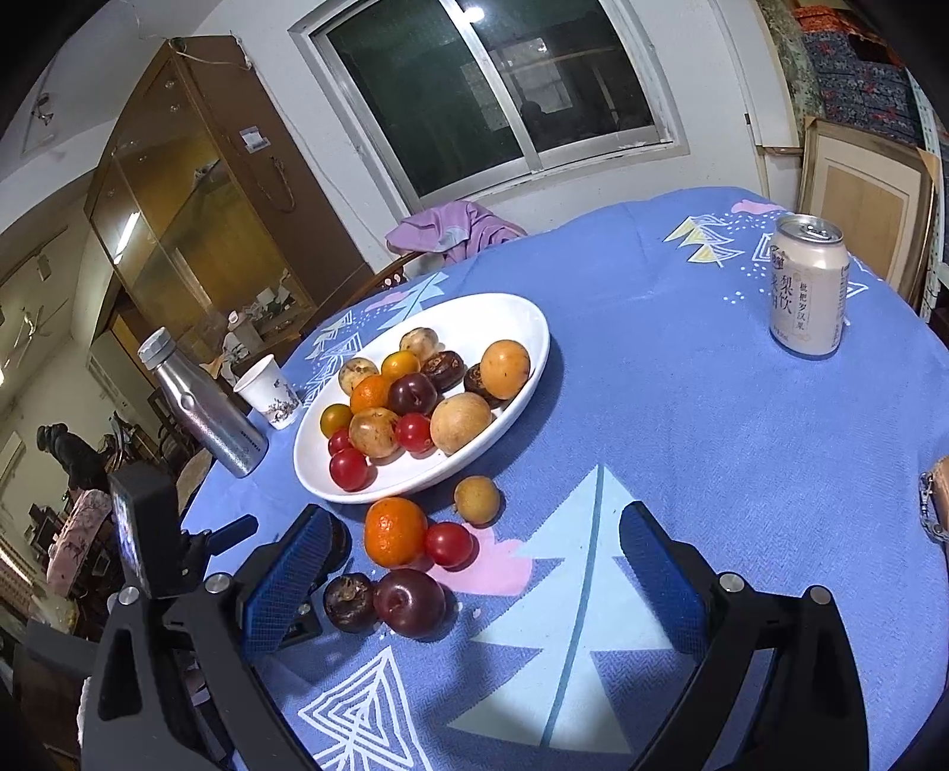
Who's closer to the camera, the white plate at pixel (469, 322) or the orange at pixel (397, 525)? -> That's the orange.
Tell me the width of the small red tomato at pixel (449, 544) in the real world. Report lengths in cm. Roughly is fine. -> Probably around 3 centimetres.
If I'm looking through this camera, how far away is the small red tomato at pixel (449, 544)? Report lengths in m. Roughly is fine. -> About 0.19 metres from the camera.
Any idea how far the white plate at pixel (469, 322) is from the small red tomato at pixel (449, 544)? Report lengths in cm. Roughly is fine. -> Close to 25 centimetres.
